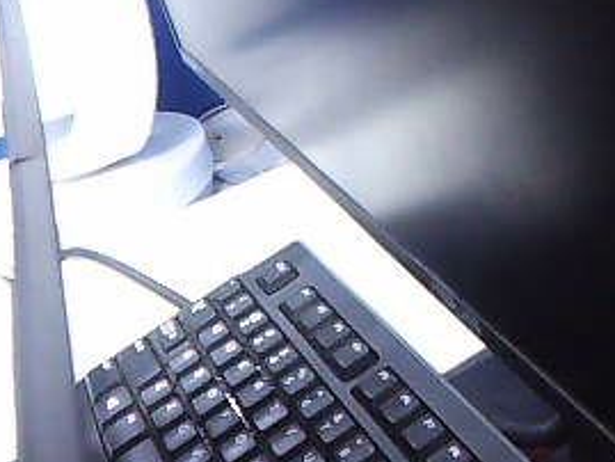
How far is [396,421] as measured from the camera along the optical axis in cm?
41.1

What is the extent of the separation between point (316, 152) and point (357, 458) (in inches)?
4.68

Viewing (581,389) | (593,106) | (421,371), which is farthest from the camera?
(421,371)

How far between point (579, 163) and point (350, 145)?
0.14 meters

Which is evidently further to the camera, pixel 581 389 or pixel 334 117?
pixel 334 117

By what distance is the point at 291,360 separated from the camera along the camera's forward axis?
47.2 centimetres

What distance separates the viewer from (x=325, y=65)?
0.32 meters

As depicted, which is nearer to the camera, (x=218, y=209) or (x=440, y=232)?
(x=440, y=232)

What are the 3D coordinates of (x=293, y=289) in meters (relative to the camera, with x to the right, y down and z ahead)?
(-0.007, 0.029, 0.522)

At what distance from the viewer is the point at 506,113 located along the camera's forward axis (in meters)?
0.22

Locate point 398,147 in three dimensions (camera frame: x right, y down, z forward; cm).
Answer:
(2.6, -2.3, 29.1)

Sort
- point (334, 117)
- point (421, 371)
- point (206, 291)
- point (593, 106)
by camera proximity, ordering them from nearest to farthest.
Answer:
1. point (593, 106)
2. point (334, 117)
3. point (421, 371)
4. point (206, 291)

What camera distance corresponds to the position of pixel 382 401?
427 millimetres

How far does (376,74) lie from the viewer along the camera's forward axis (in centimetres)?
28.3

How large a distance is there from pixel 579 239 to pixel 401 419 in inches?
8.48

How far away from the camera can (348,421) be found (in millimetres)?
424

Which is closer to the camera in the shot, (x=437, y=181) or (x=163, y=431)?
(x=437, y=181)

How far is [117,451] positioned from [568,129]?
330mm

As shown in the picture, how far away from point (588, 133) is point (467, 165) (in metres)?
0.06

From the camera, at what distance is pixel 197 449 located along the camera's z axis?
0.45m

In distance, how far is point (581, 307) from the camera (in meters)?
0.22

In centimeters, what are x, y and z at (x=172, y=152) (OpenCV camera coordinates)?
(-10.4, -6.1, 79.5)

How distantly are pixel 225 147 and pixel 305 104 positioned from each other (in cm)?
53.6
